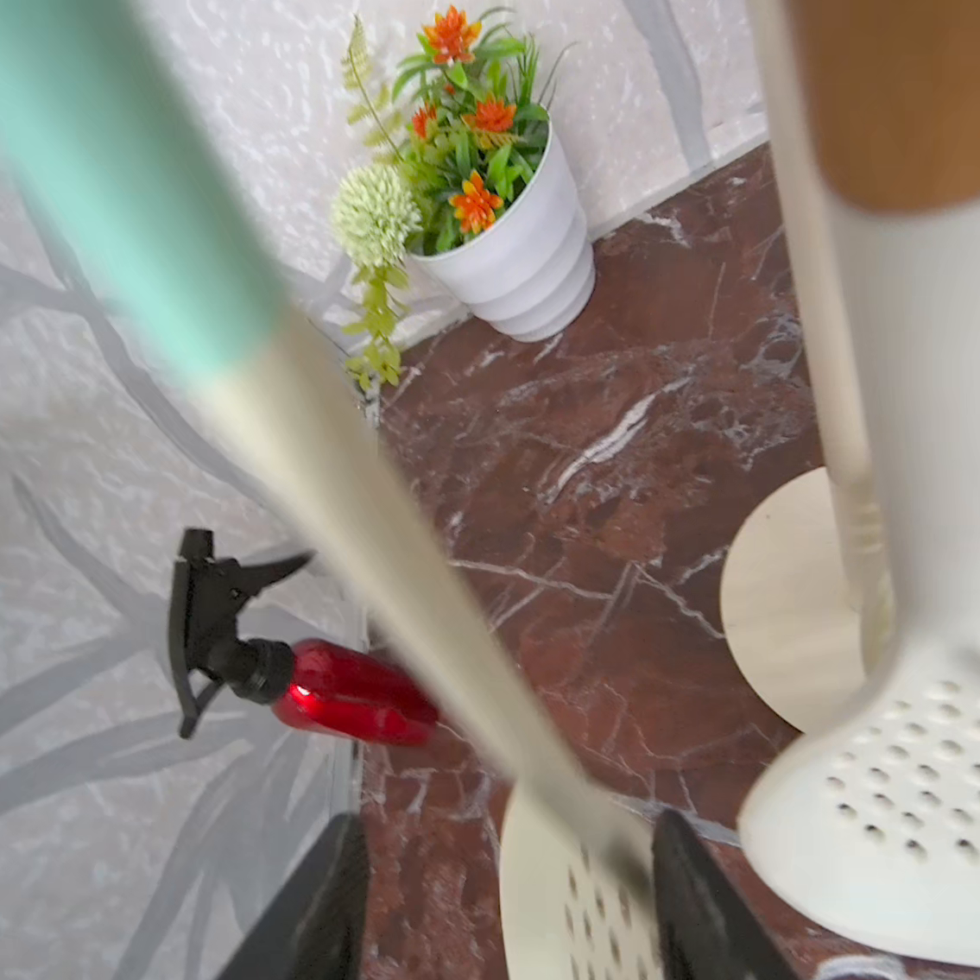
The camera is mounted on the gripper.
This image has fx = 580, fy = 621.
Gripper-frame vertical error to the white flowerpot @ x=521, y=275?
4.5 cm up
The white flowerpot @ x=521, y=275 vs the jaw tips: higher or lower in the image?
higher
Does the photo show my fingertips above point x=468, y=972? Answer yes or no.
yes
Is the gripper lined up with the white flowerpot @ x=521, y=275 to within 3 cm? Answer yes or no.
no
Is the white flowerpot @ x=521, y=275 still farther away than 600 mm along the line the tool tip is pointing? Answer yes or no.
no
